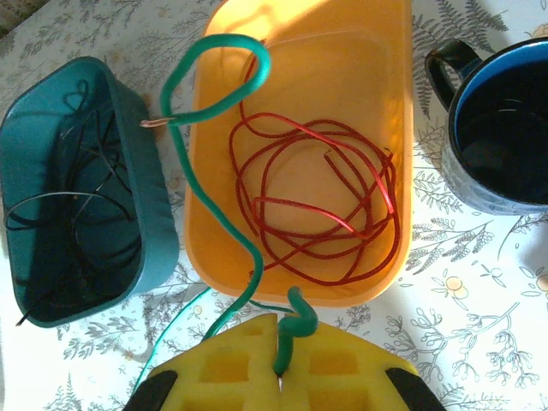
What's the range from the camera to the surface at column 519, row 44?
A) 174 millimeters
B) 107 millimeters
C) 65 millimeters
A)
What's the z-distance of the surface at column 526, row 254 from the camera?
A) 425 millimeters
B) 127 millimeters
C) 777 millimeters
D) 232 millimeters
D)
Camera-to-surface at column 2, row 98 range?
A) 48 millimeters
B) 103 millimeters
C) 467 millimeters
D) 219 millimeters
C)
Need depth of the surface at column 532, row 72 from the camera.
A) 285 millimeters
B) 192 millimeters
B)
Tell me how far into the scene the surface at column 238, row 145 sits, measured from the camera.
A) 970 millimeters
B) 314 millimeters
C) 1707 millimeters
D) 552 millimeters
B)
